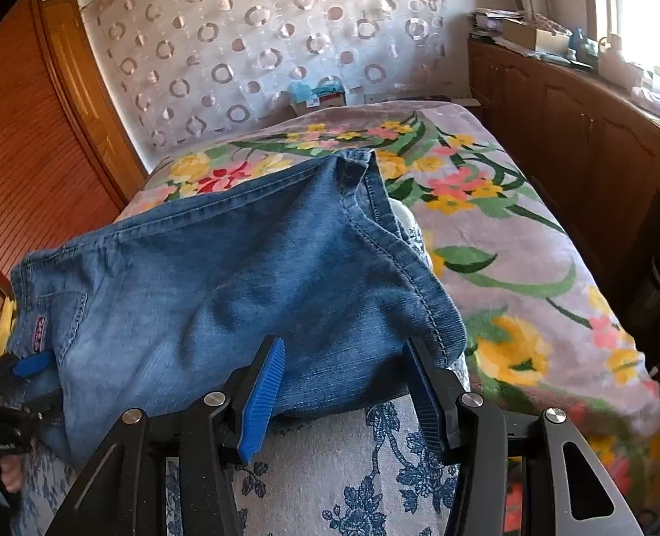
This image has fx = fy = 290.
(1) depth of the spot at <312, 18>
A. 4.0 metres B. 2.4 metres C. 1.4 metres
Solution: C
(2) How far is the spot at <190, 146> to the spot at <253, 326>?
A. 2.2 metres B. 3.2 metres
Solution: A
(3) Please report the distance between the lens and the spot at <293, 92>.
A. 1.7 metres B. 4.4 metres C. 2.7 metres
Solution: A
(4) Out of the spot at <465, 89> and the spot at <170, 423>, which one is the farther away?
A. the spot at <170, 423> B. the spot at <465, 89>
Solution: B
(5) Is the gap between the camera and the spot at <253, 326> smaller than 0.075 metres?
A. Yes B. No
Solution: B
